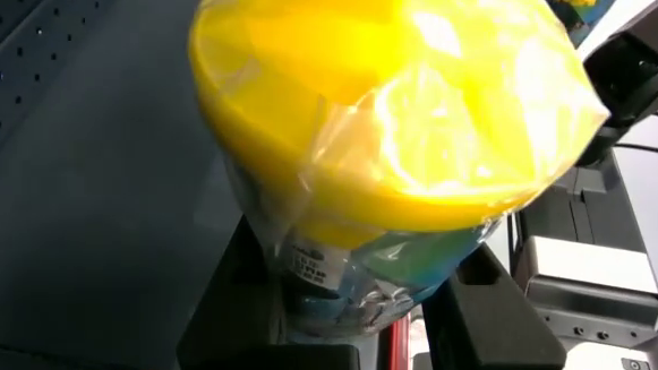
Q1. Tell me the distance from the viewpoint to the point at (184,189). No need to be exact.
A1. 27 cm

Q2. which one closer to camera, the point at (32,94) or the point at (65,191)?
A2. the point at (65,191)

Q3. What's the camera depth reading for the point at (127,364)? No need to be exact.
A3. 20 cm

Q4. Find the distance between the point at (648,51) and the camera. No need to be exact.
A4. 38 cm

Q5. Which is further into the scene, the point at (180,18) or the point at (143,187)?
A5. the point at (180,18)

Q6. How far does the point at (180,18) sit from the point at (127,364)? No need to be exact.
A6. 32 cm

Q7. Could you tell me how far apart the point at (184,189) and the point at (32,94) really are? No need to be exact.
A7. 15 cm

